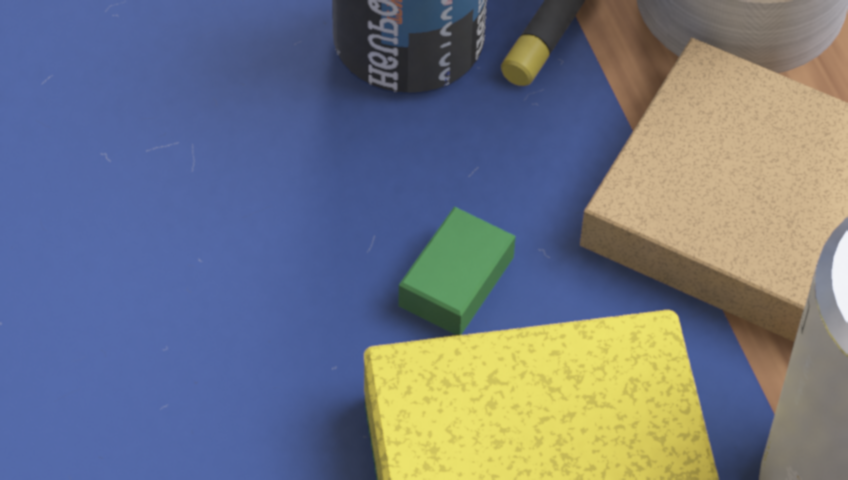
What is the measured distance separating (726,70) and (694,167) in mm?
43

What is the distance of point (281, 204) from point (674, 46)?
15.1cm

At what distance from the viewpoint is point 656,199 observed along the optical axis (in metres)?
0.77

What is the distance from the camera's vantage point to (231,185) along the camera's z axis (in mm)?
798

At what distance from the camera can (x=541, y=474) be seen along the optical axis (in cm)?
70.2

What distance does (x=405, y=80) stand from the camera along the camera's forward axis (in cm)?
80.9

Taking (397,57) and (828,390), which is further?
(397,57)

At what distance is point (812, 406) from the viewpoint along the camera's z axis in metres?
0.66

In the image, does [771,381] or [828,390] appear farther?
[771,381]

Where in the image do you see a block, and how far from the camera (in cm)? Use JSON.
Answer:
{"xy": [456, 271], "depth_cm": 76.2}

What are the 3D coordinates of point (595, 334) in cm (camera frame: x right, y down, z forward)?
(5.3, 2.9, 73.0)

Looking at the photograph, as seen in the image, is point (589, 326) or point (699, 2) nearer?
point (589, 326)

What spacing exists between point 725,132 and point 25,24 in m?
0.25

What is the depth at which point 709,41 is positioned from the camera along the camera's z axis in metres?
0.82

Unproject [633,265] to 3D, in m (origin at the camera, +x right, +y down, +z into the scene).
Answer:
(0.069, 0.008, 0.778)

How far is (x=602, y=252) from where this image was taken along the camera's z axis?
78.1cm

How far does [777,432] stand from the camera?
27.43 inches

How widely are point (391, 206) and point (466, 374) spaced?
93 millimetres
